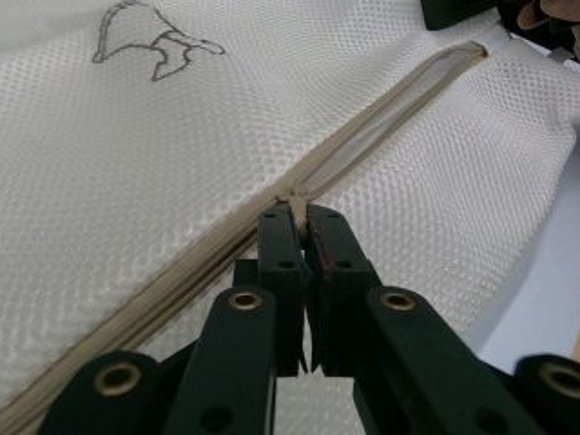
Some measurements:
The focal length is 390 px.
Between the point at (502,42) and the point at (249,328), the one that comes first in depth is the point at (249,328).
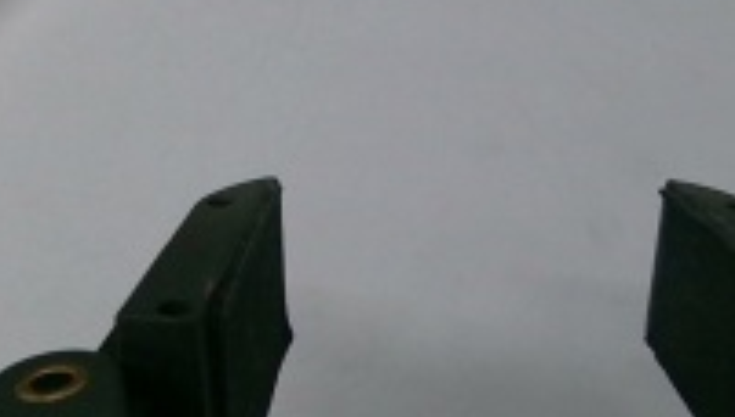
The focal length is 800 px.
Between the point at (575,367) and the point at (341,5), the one that comes first in depth is the point at (575,367).
